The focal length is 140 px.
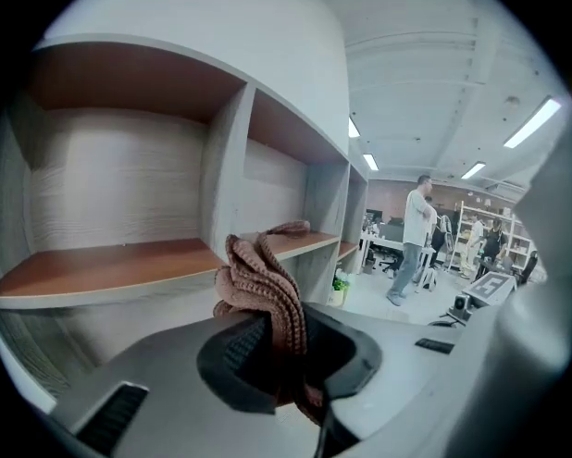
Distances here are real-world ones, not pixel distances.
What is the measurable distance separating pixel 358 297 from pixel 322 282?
1.887 metres

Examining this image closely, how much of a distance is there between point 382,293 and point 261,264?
2.629m

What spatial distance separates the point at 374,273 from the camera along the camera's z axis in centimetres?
258.9

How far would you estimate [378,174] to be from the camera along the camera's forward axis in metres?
3.856

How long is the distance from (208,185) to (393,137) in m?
3.745

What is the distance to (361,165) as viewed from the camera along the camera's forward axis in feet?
11.933

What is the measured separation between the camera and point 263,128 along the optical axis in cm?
22.0

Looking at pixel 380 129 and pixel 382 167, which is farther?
pixel 382 167

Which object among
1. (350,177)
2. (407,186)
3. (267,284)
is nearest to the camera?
(267,284)

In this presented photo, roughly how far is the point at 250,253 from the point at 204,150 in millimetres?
213

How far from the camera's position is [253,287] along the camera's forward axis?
8.4 centimetres

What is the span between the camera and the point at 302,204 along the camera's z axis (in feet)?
1.410

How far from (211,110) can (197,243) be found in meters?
0.205

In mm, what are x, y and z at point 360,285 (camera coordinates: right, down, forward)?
(1278, 968, 2118)

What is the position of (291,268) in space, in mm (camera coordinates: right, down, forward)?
(17, 133, 453)

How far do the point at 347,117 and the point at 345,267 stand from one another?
79.8 cm

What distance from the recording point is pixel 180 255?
14.4 cm

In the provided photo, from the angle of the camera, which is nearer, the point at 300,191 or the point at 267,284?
the point at 267,284

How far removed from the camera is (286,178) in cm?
36.2

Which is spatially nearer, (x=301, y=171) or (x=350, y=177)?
(x=301, y=171)

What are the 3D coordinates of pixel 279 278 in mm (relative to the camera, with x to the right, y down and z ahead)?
(-4, 33, 89)

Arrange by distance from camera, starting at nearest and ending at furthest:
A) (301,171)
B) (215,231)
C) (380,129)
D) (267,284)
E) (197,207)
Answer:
(267,284) < (215,231) < (197,207) < (301,171) < (380,129)

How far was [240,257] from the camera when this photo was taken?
0.308 feet
